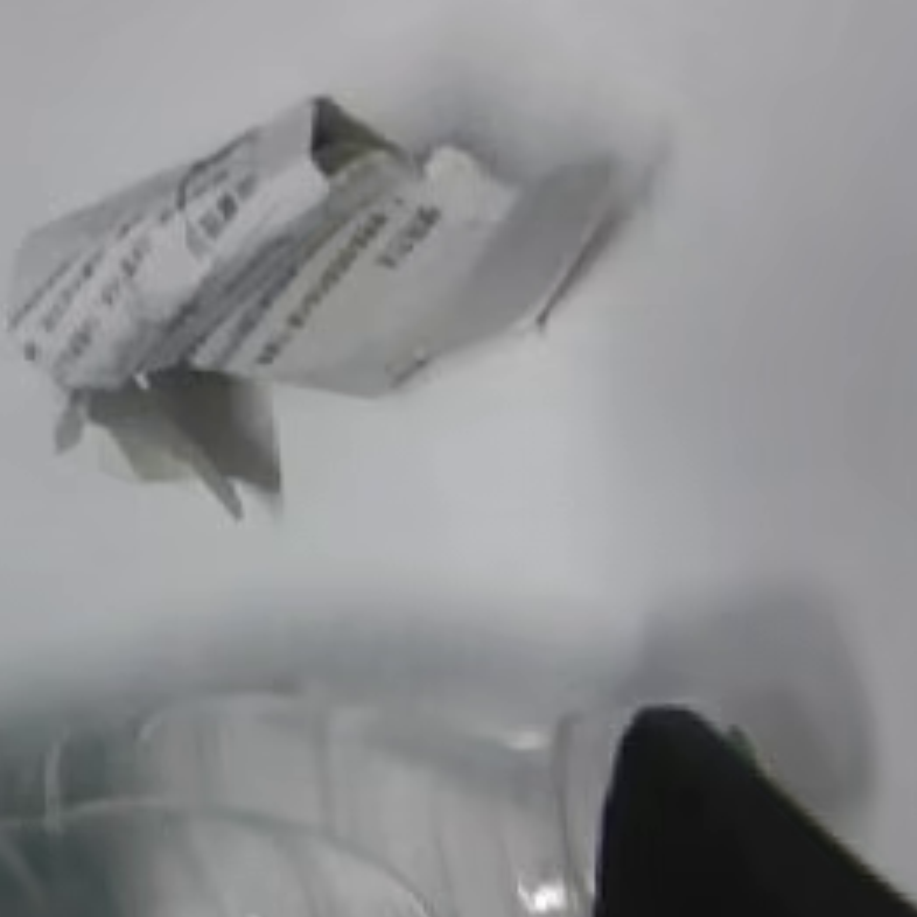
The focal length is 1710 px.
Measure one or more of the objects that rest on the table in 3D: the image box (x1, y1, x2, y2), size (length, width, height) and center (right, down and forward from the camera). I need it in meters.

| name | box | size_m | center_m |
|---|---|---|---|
| crumpled paper | [7, 98, 612, 514] | [0.073, 0.039, 0.046] | [-0.022, -0.020, 0.207] |

